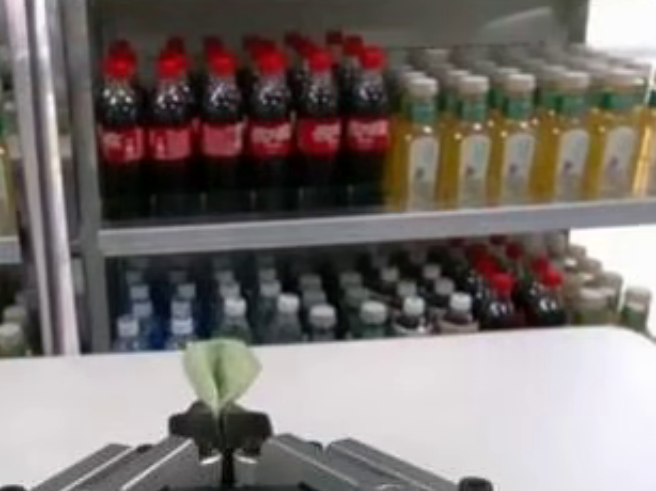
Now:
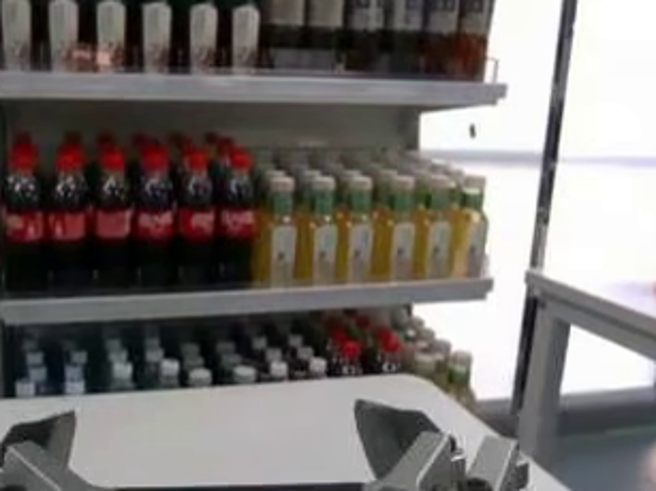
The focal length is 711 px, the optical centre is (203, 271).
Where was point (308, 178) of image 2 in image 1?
[454, 79]
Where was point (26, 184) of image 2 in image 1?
[123, 97]
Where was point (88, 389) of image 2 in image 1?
[196, 329]
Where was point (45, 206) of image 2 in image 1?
[145, 121]
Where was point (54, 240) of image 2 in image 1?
[156, 160]
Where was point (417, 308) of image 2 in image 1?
[579, 234]
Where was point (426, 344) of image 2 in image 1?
[591, 277]
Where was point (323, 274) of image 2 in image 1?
[471, 194]
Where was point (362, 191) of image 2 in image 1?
[522, 92]
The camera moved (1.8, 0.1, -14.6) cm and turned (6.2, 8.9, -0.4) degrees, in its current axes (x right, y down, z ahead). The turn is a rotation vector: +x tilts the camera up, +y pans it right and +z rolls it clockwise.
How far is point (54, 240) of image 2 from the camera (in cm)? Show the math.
Same point in image 1: (156, 160)
Lens distortion: small
Without the rotation = (156, 160) rotated by (-6.2, -8.9, 0.4) degrees = (45, 236)
Parallax in x = 45 - 54 = -9 px, too small to triangulate
Depth: about 114.5 cm
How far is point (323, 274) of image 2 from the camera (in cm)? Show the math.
Same point in image 1: (471, 194)
Lens distortion: small
Without the rotation = (471, 194) rotated by (-6.2, -8.9, 0.4) degrees = (350, 274)
Parallax in x = 350 - 323 = 27 px
Pixels from centre = 350 - 203 = 147 px
Depth = (focal length * move right - pixels from centre * move ahead) / parallax = (711 * 1.8 - 147 * (-14.6)) / 27 = (1279.8 - (-2146.2)) / 27 = 3426 / 27 = 126.9 cm
